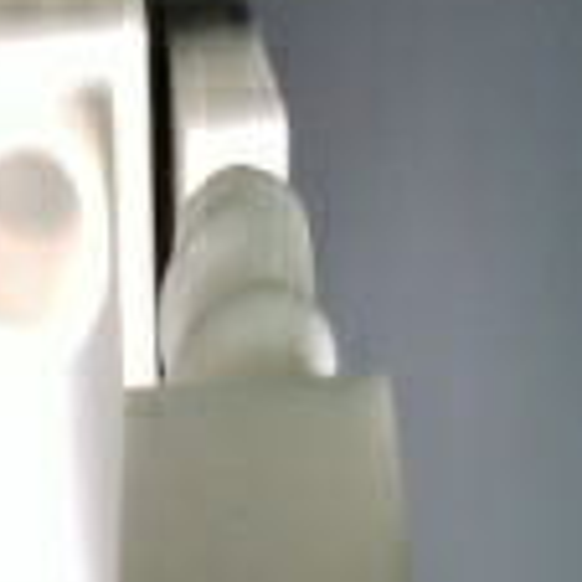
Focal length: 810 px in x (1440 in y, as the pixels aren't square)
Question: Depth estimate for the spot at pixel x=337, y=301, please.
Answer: 217 millimetres

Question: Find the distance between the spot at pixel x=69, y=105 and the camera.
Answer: 172 millimetres

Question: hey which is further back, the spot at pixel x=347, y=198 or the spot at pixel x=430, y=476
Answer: the spot at pixel x=430, y=476

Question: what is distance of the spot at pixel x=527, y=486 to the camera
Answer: 253 millimetres

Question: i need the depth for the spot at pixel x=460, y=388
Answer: 236 millimetres

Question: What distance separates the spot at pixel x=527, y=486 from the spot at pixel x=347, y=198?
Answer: 85 millimetres

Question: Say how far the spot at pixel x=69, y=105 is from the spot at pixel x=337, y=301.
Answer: 79 millimetres

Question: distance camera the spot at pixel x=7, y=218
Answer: 185 millimetres

